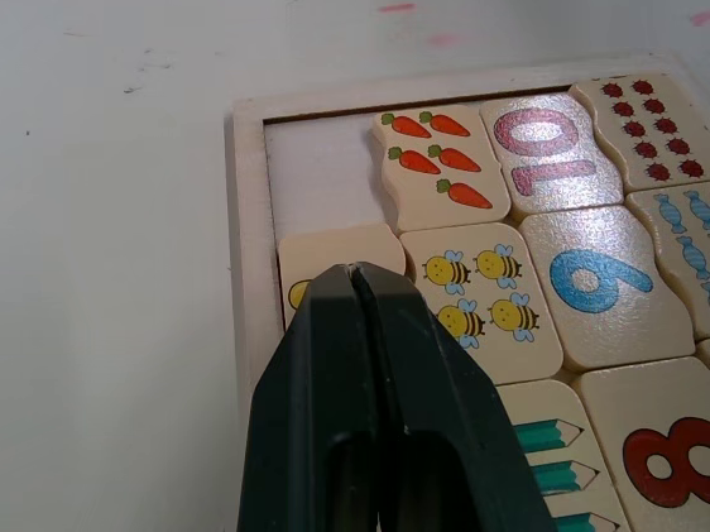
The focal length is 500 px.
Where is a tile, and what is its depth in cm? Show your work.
Pixel: (618, 316)
Endpoints: (583, 210), (634, 362)
Span in the image = √((634 - 583)² + (362 - 210)²) = 160 px
Physical span ≈ 3.5 cm
Depth = focal length × physical span / span in the image = 500 × 3.5 / 160 = 10.9 cm
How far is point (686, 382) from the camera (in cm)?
9.7
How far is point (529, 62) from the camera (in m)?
0.145
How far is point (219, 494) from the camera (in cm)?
9.2
